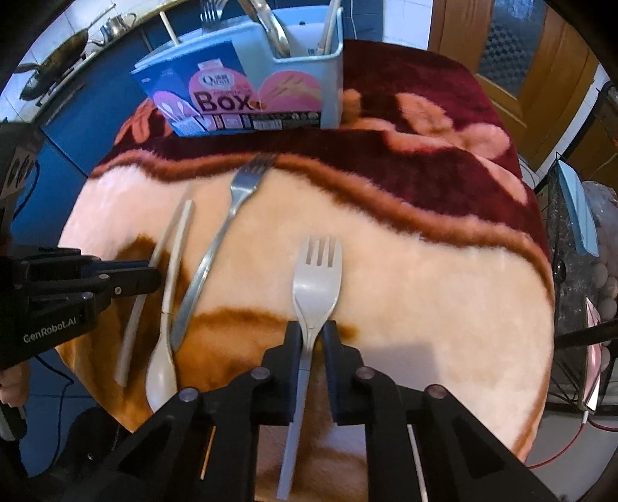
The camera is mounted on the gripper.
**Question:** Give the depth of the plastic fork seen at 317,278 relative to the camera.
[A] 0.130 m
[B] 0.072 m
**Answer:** [A]

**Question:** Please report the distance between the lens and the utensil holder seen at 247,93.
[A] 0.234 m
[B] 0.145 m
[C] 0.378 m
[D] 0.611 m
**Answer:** [B]

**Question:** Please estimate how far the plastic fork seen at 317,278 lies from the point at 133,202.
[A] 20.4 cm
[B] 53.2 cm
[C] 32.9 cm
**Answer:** [A]

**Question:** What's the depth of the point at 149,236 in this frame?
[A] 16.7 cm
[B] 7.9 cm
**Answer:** [A]

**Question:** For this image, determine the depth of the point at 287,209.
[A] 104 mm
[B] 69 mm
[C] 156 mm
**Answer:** [C]

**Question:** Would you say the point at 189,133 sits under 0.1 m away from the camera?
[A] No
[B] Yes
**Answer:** [A]

